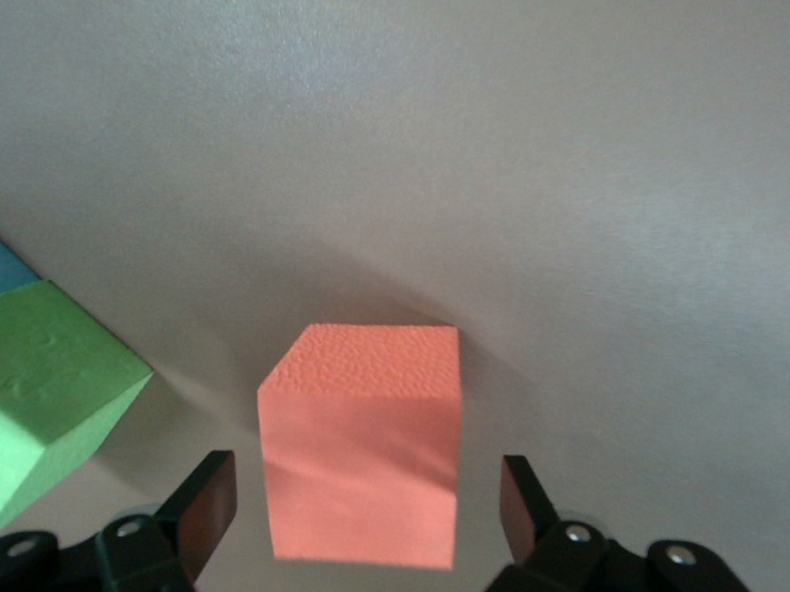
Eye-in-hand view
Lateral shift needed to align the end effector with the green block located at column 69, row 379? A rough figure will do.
About 11 cm left, I think.
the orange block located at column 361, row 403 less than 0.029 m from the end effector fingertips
no
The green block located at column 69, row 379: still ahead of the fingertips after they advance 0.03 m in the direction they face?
no
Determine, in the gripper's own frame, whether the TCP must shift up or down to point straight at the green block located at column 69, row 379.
Go up.
